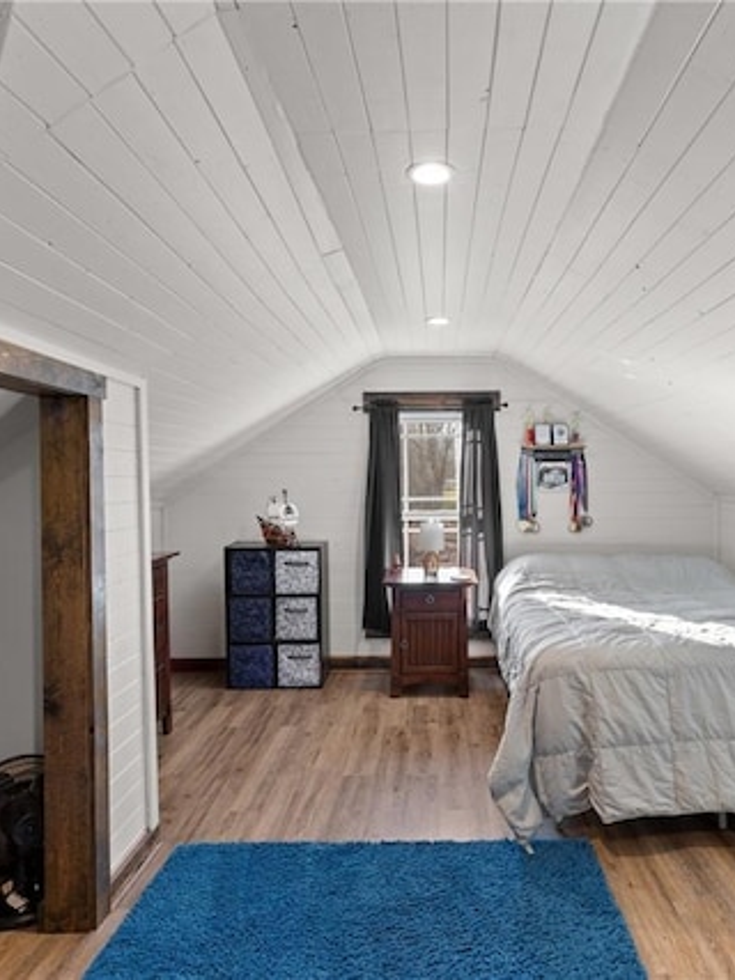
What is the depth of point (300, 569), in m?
4.449
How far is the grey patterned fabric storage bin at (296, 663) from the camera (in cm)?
451.6
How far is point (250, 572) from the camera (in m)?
4.438
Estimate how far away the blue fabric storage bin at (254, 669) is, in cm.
452.0
